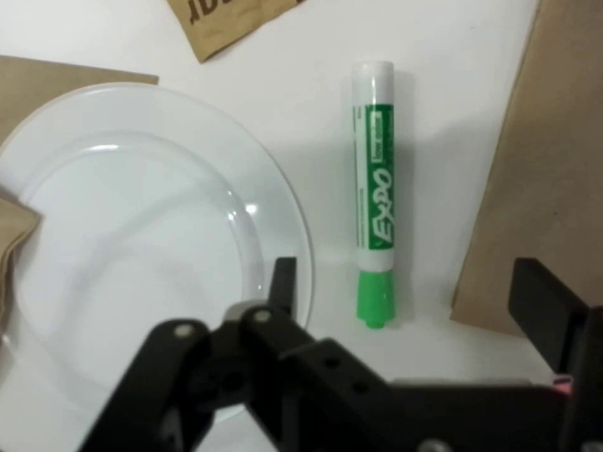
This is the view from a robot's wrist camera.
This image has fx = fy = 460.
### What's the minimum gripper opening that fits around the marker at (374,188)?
approximately 0.7 inches

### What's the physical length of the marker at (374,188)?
approximately 4.7 inches

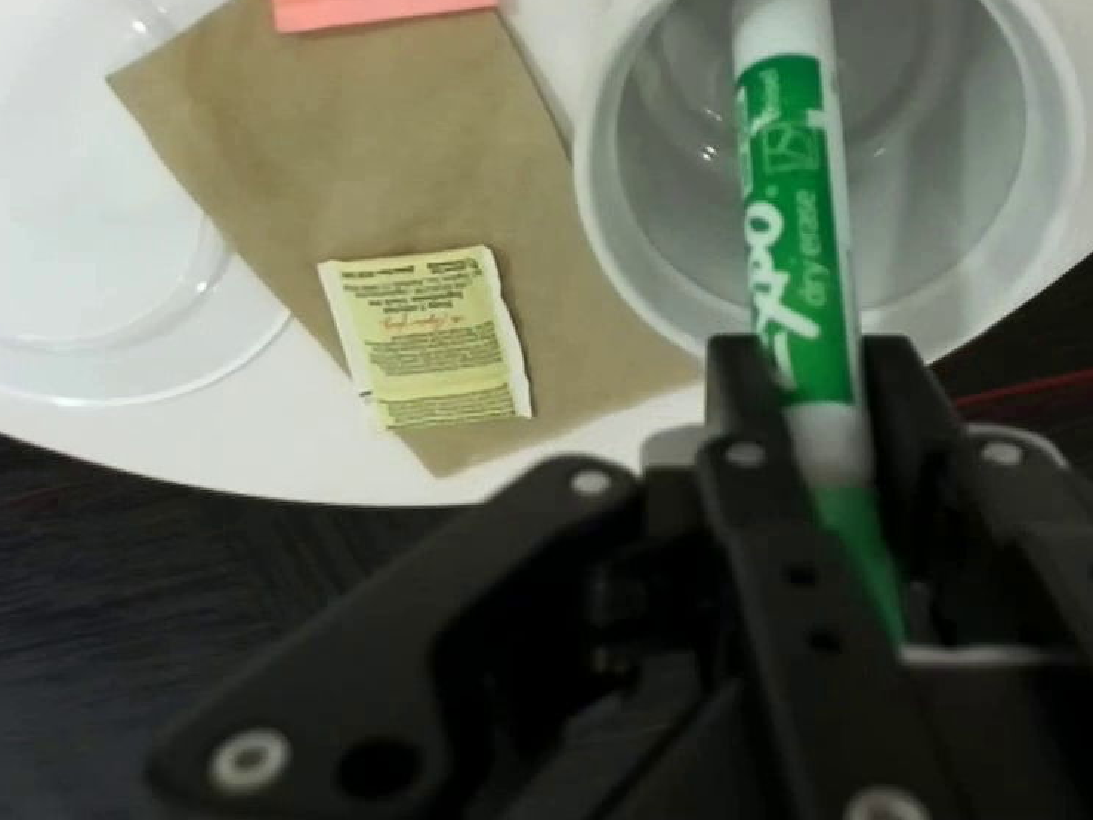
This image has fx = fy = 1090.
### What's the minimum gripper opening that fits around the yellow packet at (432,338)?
approximately 2.2 inches

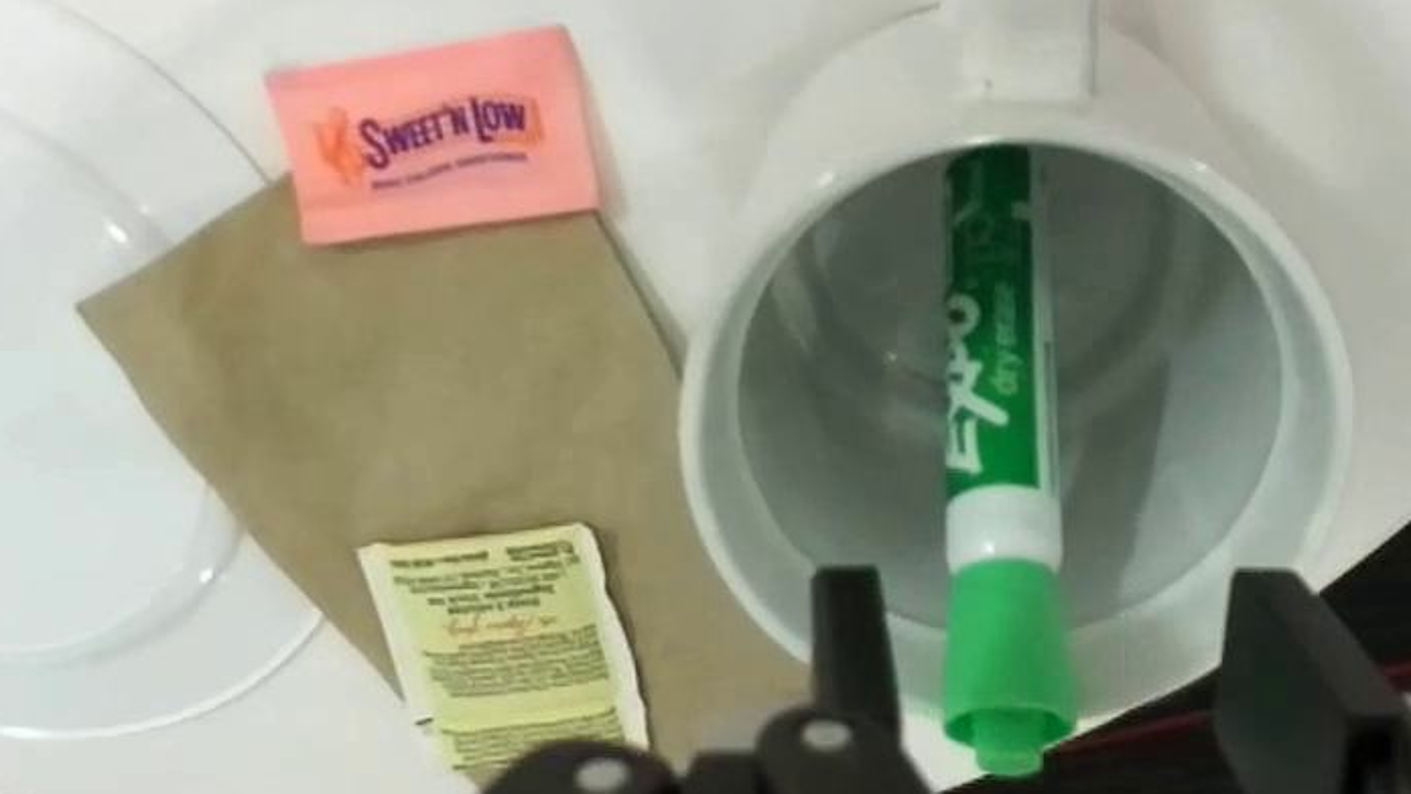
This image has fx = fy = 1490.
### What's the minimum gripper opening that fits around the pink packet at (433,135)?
approximately 1.4 inches

